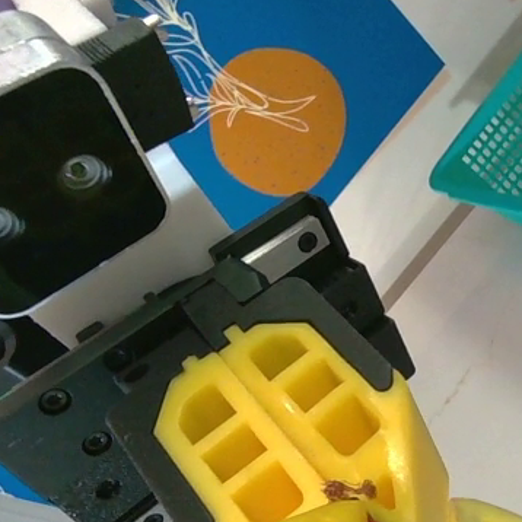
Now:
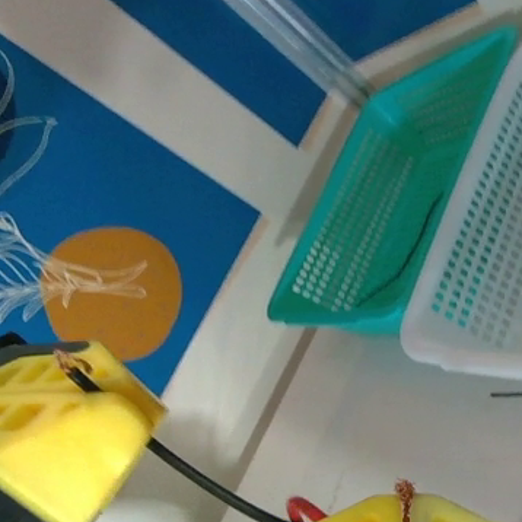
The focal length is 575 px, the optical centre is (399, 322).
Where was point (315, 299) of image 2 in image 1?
[483, 175]
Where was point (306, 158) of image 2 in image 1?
[509, 8]
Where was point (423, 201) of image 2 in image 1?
out of view
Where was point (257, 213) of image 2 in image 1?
[441, 64]
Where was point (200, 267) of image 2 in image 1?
[368, 113]
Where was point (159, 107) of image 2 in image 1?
out of view
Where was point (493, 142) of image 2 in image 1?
out of view
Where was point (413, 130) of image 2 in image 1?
out of view
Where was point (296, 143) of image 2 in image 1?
out of view
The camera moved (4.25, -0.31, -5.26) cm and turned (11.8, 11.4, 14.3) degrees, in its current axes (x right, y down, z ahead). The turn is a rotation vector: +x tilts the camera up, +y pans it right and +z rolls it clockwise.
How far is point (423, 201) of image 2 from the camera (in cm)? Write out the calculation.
In image 1: out of view, so can't triangulate
Depth ≈ 74.1 cm
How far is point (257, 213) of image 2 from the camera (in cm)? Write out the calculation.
In image 1: (441, 64)
Lens distortion: small
Corrected for the turn = (441, 64) rotated by (-11.8, -11.4, -14.3) degrees = (280, 204)
Shift in x = 280 - 257 = 23 px
Pixels from centre = 280 - 399 = -119 px
Depth = (focal length * move right - pixels from centre * move ahead) / shift = (575 * 4.25 - (-119) * (-5.26)) / 23 = (2443.75 - 625.94) / 23 = 1817.81 / 23 = 79.0 cm
